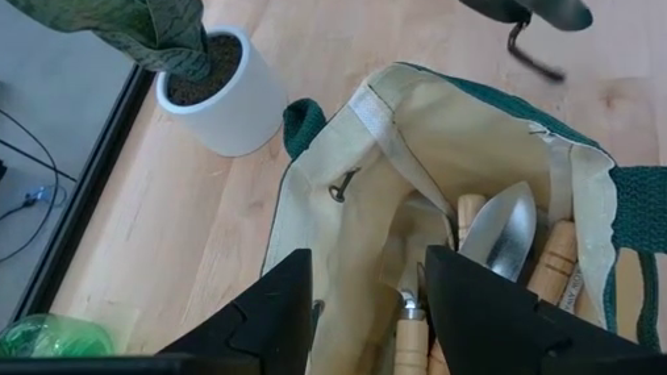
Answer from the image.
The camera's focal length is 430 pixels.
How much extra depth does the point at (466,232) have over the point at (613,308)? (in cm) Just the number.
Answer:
11.7
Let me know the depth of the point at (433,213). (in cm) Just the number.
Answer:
26.6
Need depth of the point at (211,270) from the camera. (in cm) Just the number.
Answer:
35.2
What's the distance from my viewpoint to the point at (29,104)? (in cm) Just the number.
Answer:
225.9
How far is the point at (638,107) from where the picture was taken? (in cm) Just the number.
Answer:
28.8
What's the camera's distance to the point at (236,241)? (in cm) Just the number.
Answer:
35.7
